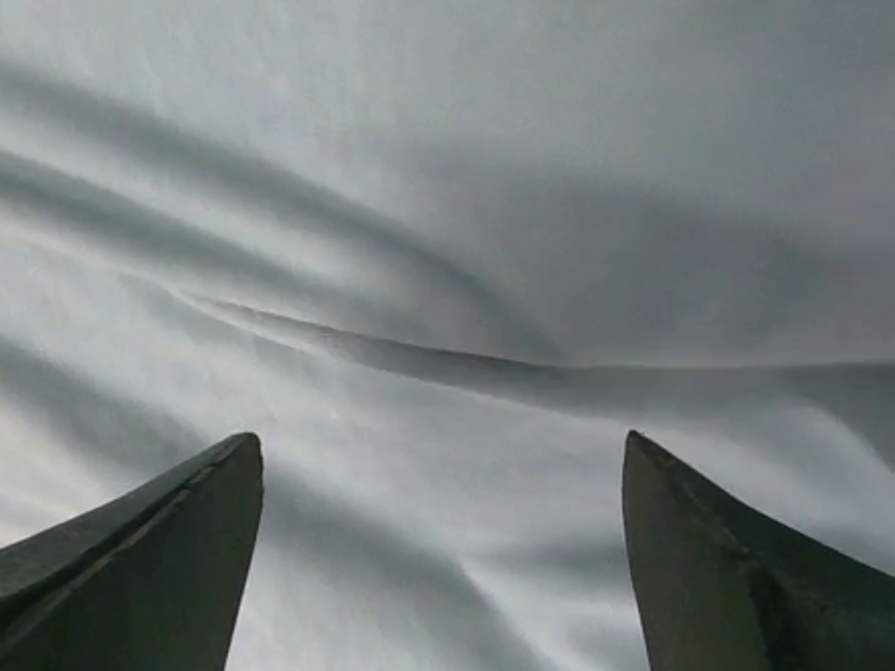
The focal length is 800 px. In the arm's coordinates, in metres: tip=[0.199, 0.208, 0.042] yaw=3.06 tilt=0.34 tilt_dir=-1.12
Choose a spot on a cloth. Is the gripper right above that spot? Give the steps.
Cloth: pixel (439, 184)
Going straight down, the gripper lands at: (468, 367)
Error right in the image ~ -0.005 m
Error up in the image ~ 0.042 m
Image right, in the arm's axes = (cos(yaw), sin(yaw)) = (cos(3.06), sin(3.06)) = (-0.997, 0.082)
Image up, in the arm's axes = (-sin(yaw), cos(yaw)) = (-0.082, -0.997)
Move = error right * image right + error up * image up = -0.005 * (-0.997, 0.082) + 0.042 * (-0.082, -0.997) = (0.002, -0.042) m
Target = tip + move = (0.199, 0.208) + (0.002, -0.042) = (0.201, 0.166) m
Distance to move = sqrt(0.002**2 + (-0.042)**2) = 0.042 m
Lined up (within 0.02 m)? 0.042 >= 0.02, so no
